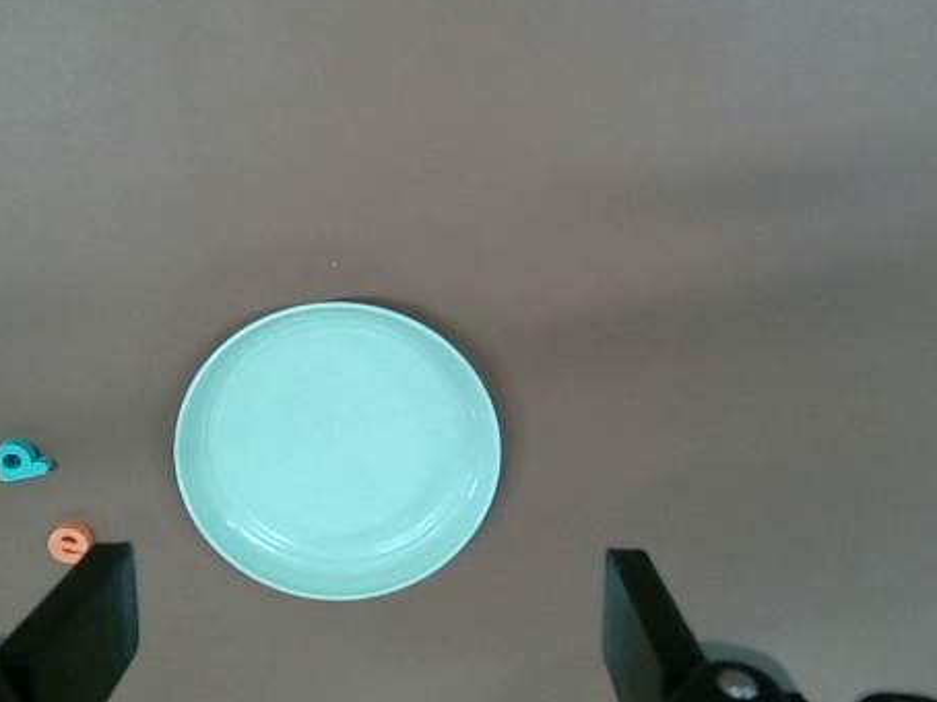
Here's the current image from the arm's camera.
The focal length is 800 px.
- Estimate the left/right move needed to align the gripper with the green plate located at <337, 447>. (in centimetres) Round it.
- From here, 5 cm left.
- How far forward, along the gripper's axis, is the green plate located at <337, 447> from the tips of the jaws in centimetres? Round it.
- Close to 34 cm.
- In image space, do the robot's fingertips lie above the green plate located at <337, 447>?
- No.
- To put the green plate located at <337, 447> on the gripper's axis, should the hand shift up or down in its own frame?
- You'd move down.
